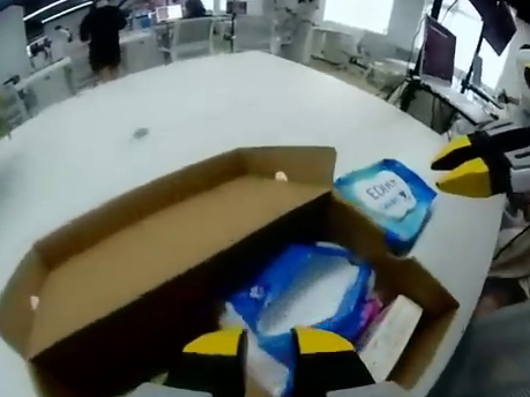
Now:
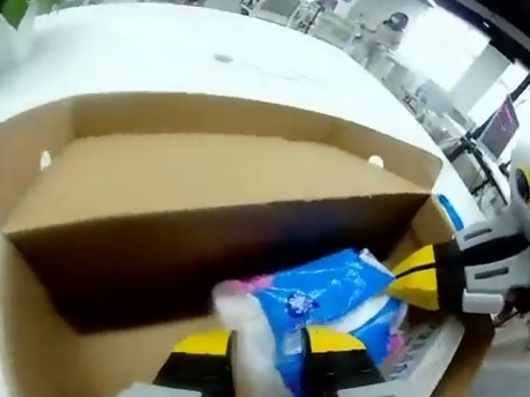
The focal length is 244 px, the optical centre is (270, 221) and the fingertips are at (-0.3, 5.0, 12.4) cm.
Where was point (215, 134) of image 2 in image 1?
[147, 217]
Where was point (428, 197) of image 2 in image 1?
[331, 194]
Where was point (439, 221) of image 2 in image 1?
[347, 209]
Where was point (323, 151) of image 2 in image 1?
[240, 185]
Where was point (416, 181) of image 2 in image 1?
[318, 182]
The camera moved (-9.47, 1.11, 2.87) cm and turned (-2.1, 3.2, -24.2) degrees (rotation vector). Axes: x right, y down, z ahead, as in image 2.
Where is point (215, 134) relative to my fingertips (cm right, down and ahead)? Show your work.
Match in image 1: (147, 217)
Lens distortion: too large to triangulate
Depth ≈ 22.4 cm
Right of the camera ≈ -5.4 cm
Down from the camera ≈ -8.5 cm
Offset = (right, down, depth) − fingertips = (-5.4, -8.5, 22.4) − (-0.3, 5.0, 12.4) = (-5.1, -13.5, 10.0) cm
Would the fingertips close on that exact spot? no
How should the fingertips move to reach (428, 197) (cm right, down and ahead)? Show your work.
Match in image 1: (331, 194)
Lens distortion: too large to triangulate
Depth ≈ 19.0 cm
Right of the camera ≈ 14.7 cm
Down from the camera ≈ -2.2 cm
Offset = (right, down, depth) − fingertips = (14.7, -2.2, 19.0) − (-0.3, 5.0, 12.4) = (15.0, -7.2, 6.6) cm
Would the fingertips close on that exact spot? no
